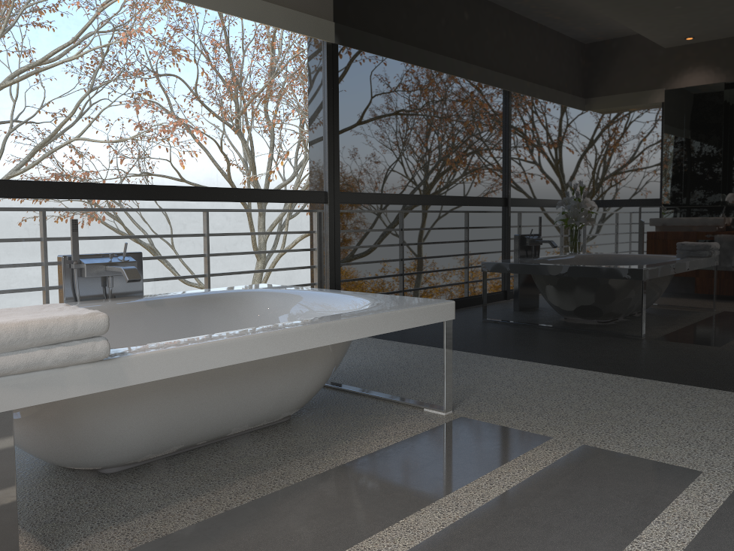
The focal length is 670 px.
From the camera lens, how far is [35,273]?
4791mm

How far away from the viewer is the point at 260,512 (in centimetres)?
199

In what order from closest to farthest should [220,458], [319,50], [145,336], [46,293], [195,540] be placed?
[195,540]
[220,458]
[145,336]
[46,293]
[319,50]

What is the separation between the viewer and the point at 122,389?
6.73 feet

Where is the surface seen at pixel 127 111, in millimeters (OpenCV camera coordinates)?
(-1949, -1332, 5384)

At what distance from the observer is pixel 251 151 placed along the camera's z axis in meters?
19.0

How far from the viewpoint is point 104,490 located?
7.09 ft

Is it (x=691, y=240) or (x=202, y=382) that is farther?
(x=691, y=240)

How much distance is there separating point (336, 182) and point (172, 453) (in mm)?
2941

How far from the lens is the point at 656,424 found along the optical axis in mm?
2816

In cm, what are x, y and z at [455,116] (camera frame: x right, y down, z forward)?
(57, -102, 428)

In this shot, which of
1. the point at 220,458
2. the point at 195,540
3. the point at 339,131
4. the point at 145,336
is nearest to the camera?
the point at 195,540

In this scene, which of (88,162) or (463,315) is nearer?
(463,315)

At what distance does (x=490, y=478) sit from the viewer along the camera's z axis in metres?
2.24

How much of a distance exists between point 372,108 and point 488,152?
3.39ft

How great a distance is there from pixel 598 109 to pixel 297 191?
2130mm

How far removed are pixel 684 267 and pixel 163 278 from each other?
17.0 feet

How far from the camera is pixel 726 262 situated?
3298 mm

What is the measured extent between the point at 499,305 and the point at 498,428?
148 cm

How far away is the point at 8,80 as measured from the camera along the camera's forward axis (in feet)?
47.2

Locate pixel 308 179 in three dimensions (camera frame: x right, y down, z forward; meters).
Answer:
(-1.85, -3.03, 20.92)

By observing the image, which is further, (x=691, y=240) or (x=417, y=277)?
(x=417, y=277)

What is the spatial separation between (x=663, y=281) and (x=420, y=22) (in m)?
2.28
